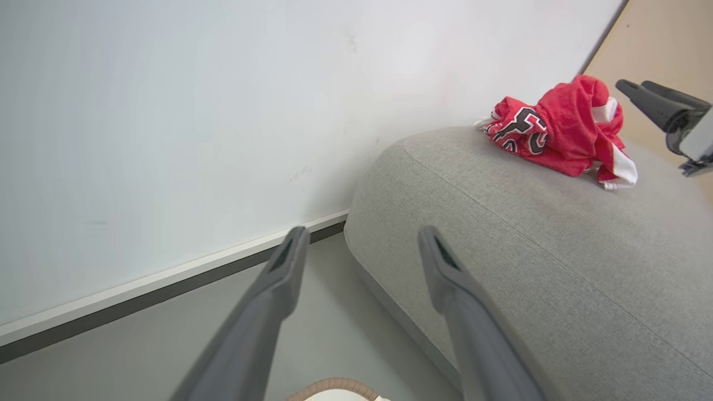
[request] I'm checking: the seat seen at (x=529, y=250) further than 190 mm from the camera?
[reply] Yes
[request] Could you estimate how far pixel (x=167, y=328) is from the camera?
[reply] 443 mm
[request] What depth would a depth sensor at the camera report for the clothing seen at (x=556, y=131)?
[reply] 363 mm
[request] Say the depth of the dark baseboard seen at (x=168, y=291).
[reply] 470 mm
[request] What is the distance between the camera and pixel (x=73, y=287)?
[reply] 362 mm
[request] Where along the depth axis is pixel (x=136, y=279), counting from the camera?
[reply] 421 mm
[request] Estimate depth: pixel (x=419, y=98).
[reply] 609 mm
[request] Guess how far pixel (x=321, y=332) is from the lens.
[reply] 509 mm
